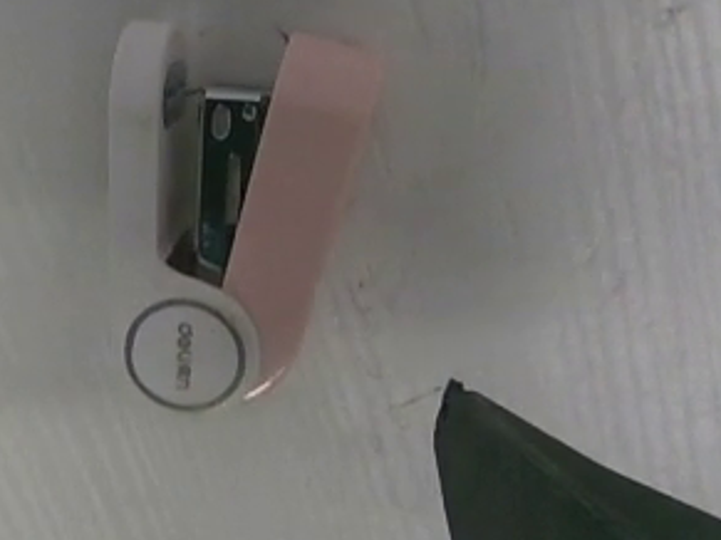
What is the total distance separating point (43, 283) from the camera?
0.186 meters

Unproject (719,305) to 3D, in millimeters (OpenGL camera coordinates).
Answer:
(62, -7, -182)

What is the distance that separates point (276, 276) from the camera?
0.158 m

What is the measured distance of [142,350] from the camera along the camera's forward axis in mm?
161

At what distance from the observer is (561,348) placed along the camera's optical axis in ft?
0.609

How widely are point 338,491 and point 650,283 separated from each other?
72 millimetres

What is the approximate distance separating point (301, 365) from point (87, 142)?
0.195ft

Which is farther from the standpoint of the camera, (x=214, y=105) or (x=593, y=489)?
(x=214, y=105)

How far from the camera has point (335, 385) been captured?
0.625 feet

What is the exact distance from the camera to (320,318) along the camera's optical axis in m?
0.186

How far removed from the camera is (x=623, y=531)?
0.095m

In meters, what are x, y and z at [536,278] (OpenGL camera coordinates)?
(0.031, -0.002, -0.181)

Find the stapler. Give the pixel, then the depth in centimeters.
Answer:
(239, 201), 15.7 centimeters

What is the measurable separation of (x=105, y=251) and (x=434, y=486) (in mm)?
81

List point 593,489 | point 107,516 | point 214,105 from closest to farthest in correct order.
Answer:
1. point 593,489
2. point 214,105
3. point 107,516

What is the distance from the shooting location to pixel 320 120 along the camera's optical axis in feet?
0.497

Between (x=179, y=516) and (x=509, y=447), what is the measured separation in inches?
4.08

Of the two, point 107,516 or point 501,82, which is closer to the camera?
point 501,82
